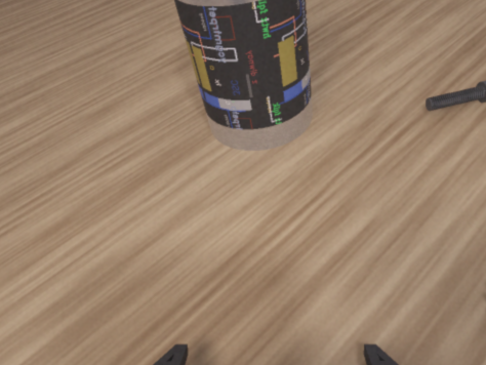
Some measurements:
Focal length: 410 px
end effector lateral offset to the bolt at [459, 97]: right: 106mm
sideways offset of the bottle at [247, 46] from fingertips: left: 13mm
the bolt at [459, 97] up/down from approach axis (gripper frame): up: 81mm
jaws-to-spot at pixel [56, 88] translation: left: 169mm, then up: 84mm, then forward: 206mm
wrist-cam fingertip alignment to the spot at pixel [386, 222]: right: 51mm, then up: 27mm
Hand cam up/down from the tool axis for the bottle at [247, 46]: up
